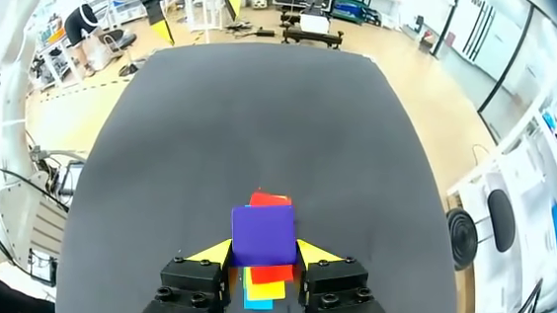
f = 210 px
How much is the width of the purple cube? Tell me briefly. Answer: Looks like 29 millimeters.
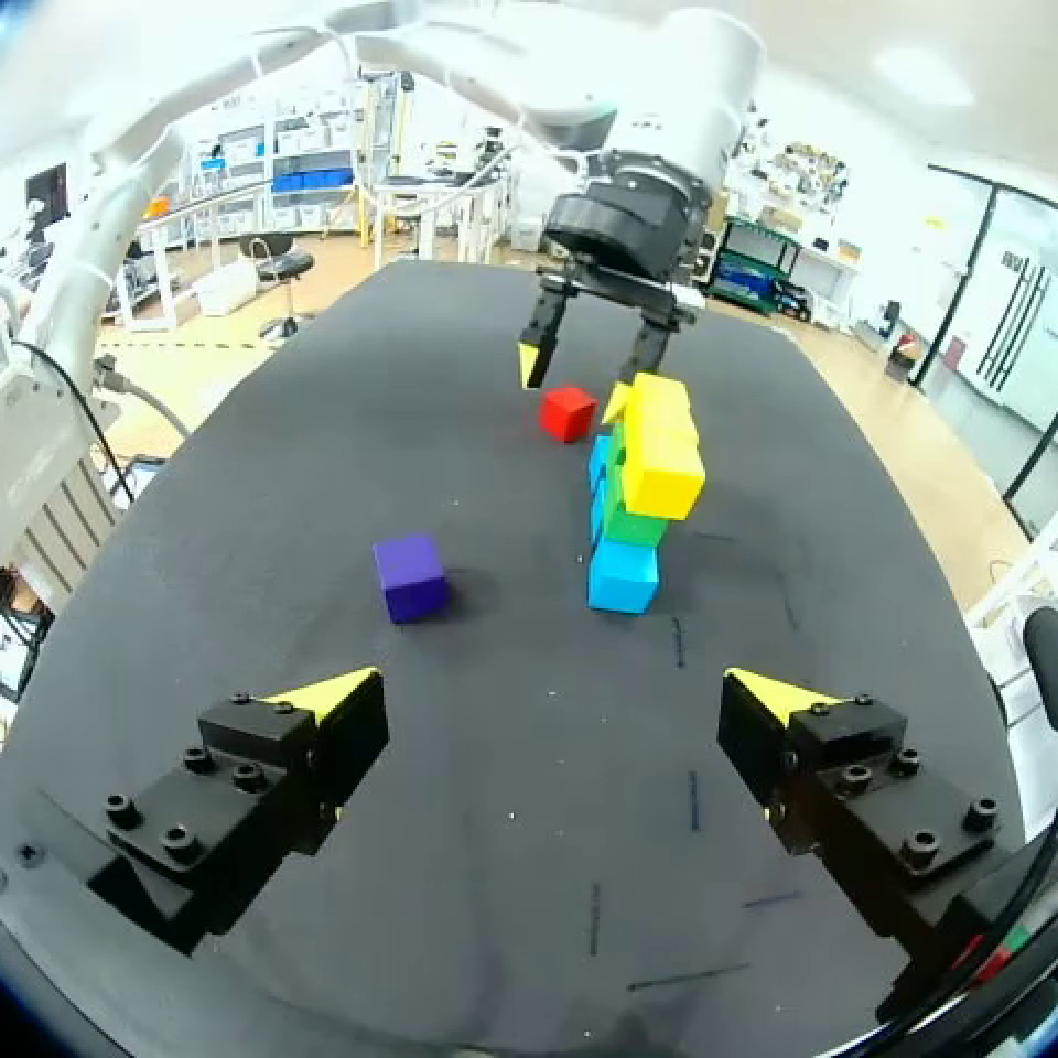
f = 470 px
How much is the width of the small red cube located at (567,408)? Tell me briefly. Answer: Looks like 41 millimeters.
